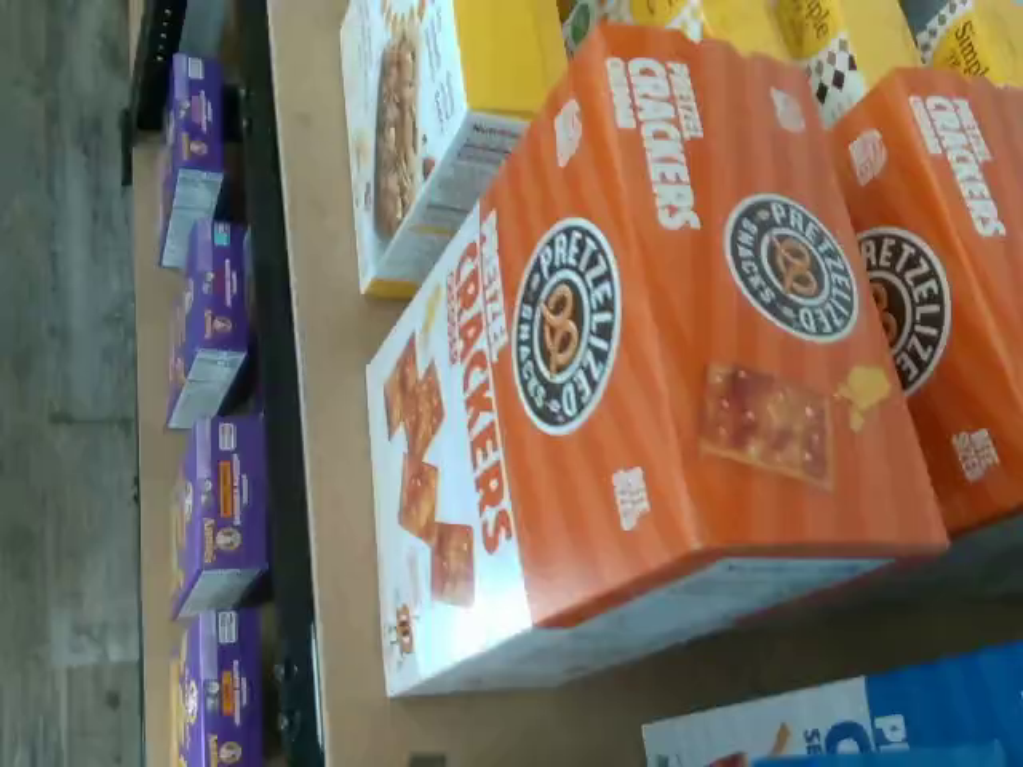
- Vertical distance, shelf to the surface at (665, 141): 8 inches
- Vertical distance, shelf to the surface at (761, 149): 8 inches
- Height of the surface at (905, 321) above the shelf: 7 inches
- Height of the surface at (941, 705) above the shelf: 6 inches
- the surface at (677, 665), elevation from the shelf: 0 inches
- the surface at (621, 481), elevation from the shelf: 7 inches
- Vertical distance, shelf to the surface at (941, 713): 6 inches
